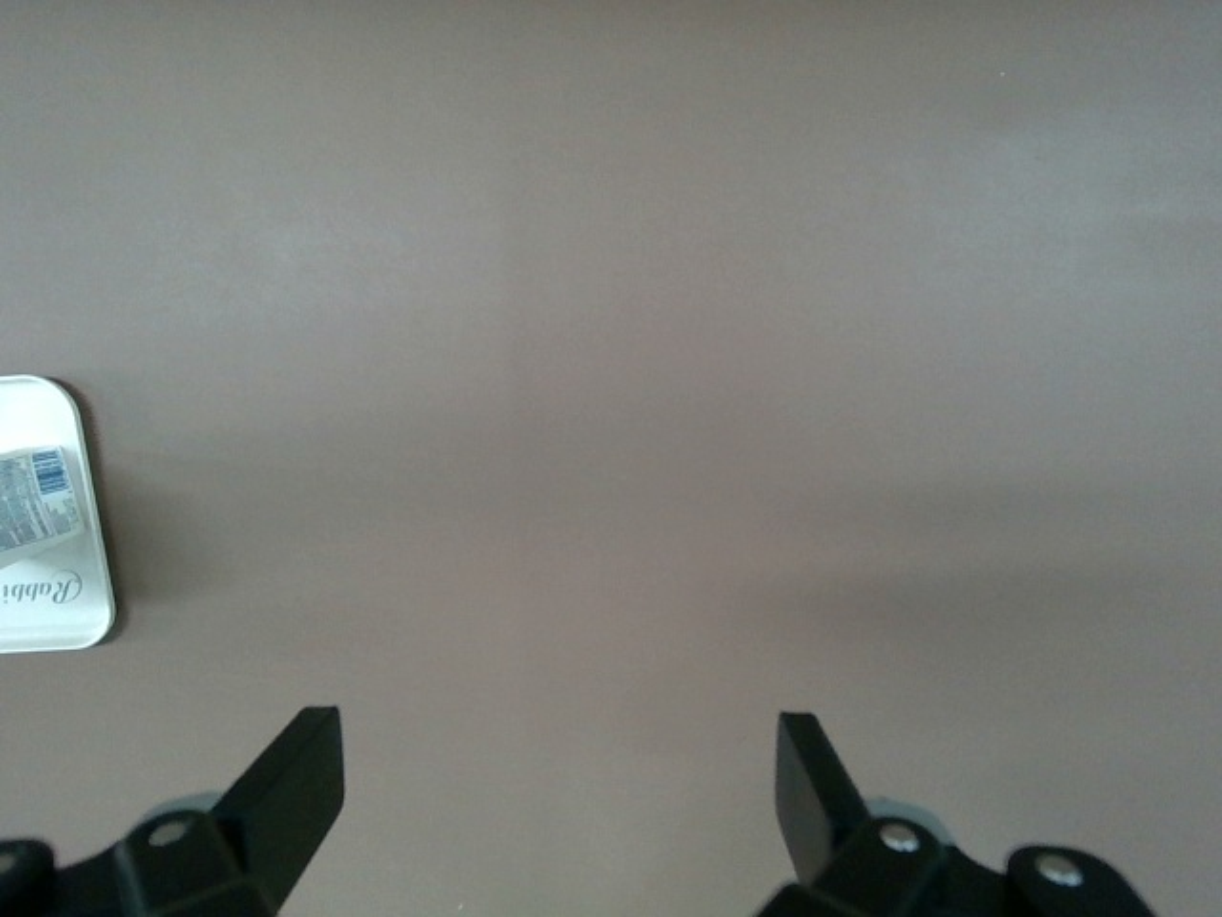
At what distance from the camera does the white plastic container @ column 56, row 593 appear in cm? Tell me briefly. Roughly 58.2 cm.
